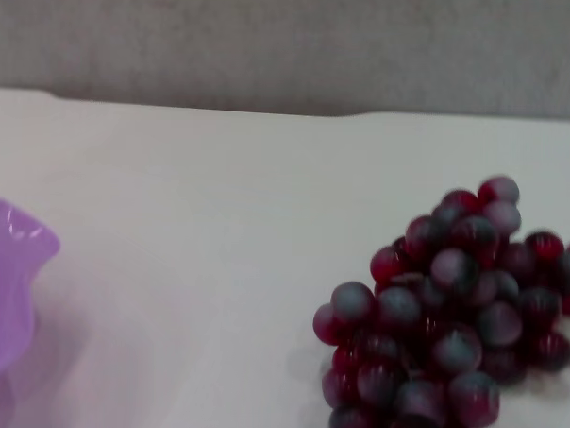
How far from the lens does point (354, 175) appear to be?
1.455ft

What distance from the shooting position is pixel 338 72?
1.841ft

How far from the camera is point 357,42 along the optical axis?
1.772 feet

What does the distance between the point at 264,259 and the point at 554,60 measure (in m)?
0.327

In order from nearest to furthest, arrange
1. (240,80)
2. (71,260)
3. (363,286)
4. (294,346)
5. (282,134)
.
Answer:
(363,286) < (294,346) < (71,260) < (282,134) < (240,80)

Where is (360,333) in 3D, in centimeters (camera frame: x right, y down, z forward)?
(2.9, 4.6, 22.1)

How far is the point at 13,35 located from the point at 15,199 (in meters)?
0.330

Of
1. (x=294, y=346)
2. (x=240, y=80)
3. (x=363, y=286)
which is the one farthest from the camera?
(x=240, y=80)

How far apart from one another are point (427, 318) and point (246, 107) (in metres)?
0.438

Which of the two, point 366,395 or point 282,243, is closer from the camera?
point 366,395

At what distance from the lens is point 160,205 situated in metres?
0.415

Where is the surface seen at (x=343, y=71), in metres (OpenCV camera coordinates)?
(0.057, -0.140, 0.559)

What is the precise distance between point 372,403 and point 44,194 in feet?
1.080

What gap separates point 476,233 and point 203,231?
204 millimetres

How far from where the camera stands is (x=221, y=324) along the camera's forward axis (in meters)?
0.293

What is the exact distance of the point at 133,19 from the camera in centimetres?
60.9

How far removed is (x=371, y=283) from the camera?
31.7 cm

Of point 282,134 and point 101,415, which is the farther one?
point 282,134

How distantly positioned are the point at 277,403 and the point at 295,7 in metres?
0.408

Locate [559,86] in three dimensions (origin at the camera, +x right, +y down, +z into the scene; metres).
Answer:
(0.241, -0.112, 0.501)

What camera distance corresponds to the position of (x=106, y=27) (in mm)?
626

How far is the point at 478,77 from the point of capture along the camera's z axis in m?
0.520
